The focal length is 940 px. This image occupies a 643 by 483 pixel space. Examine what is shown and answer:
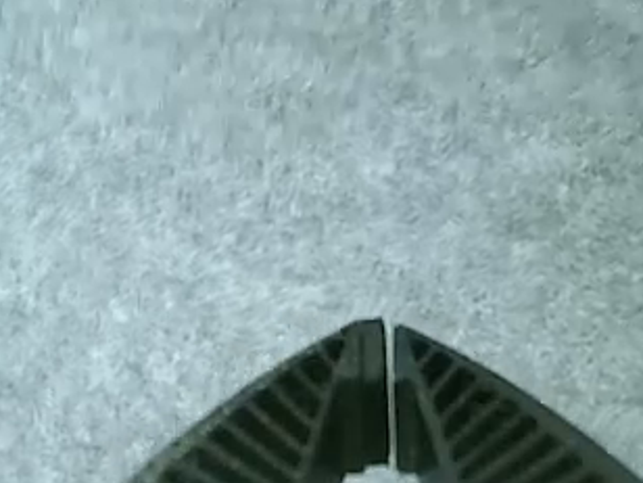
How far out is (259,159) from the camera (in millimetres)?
298

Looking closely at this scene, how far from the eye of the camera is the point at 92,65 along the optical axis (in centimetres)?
31.3

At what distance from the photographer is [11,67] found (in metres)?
0.322

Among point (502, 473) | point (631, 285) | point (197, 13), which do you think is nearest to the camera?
point (502, 473)

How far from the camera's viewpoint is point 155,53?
1.005 ft

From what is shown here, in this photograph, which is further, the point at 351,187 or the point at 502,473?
the point at 351,187

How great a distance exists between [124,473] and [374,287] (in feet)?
0.341

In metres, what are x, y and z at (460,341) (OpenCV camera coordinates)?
(0.042, 0.030, 0.281)

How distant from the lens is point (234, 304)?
0.996ft

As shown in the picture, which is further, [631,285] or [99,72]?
[99,72]

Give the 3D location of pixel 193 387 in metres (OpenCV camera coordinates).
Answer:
(-0.040, 0.046, 0.310)

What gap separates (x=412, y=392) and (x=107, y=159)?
8.46 inches

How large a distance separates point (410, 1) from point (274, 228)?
8.2cm

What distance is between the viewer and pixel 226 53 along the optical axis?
299 mm

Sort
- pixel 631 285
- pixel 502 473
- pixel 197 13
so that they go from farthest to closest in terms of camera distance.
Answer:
1. pixel 197 13
2. pixel 631 285
3. pixel 502 473

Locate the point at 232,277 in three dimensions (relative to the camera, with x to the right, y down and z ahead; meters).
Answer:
(-0.028, 0.011, 0.303)

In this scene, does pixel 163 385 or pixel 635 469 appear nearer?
pixel 635 469

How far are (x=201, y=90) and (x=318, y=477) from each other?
0.210 m

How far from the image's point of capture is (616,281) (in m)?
0.266

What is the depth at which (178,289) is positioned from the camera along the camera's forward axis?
12.18 inches

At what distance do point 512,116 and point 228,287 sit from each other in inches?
4.10

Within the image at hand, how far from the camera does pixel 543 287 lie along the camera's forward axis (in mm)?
273

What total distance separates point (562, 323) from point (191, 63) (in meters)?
0.141
